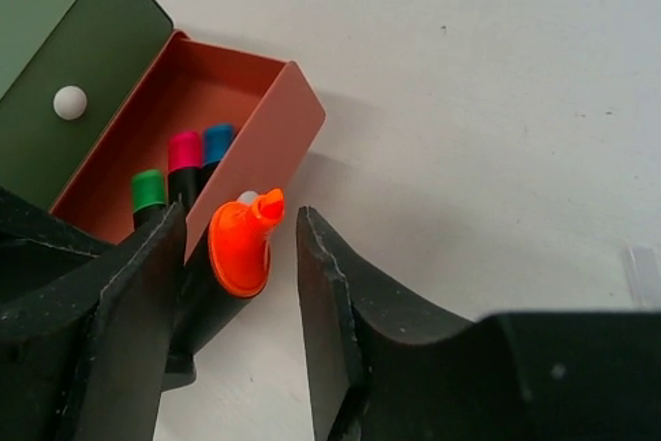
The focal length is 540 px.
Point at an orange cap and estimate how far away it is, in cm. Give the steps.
Pixel: (239, 228)
Edge pixels: (210, 230), (268, 245)
Size in pixels = √((268 - 210)² + (245 - 230)²) = 60 px
Actual size ≈ 1.5 cm
Depth = focal length × actual size / size in pixels = 540 × 1.5 / 60 = 13.5 cm
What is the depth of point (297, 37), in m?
0.547
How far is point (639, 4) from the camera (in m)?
0.388
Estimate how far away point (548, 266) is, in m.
0.333
